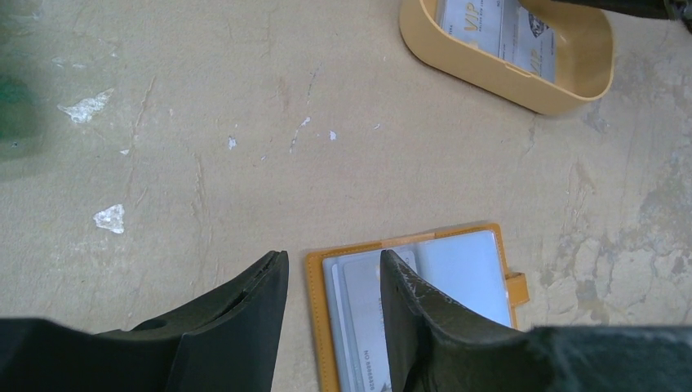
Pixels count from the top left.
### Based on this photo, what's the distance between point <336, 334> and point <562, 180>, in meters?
~0.247 meters

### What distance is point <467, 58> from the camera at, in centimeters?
~26.7 centimeters

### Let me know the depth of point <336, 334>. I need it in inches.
~8.9 inches

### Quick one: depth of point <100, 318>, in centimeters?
~19.9 centimeters

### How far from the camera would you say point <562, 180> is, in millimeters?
~319 millimeters

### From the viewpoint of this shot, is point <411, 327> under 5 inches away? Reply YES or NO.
YES

